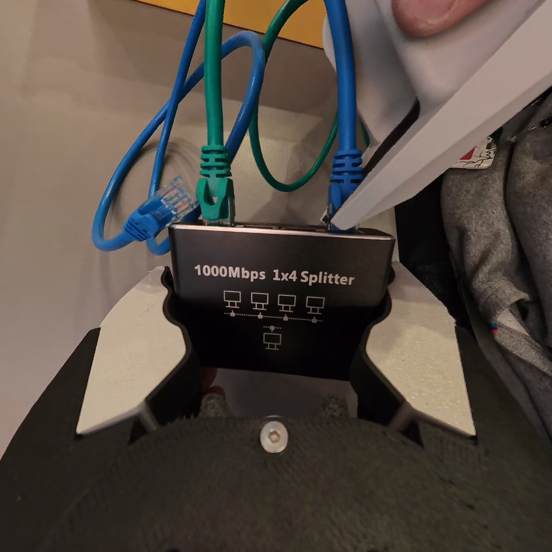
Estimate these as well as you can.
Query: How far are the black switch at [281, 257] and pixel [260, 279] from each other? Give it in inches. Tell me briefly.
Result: Best guess: 0.5 inches.
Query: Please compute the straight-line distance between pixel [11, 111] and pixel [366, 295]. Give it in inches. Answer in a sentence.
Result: That's roughly 11.3 inches.
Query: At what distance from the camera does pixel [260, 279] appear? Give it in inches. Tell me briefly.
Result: 3.5 inches.
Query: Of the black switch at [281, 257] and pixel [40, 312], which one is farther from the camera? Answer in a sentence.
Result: That's pixel [40, 312].
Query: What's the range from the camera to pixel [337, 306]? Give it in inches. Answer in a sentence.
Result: It's 3.5 inches away.
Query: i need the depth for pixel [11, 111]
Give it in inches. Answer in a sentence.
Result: It's 7.0 inches away.
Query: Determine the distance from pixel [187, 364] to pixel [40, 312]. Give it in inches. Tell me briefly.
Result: Best guess: 6.5 inches.
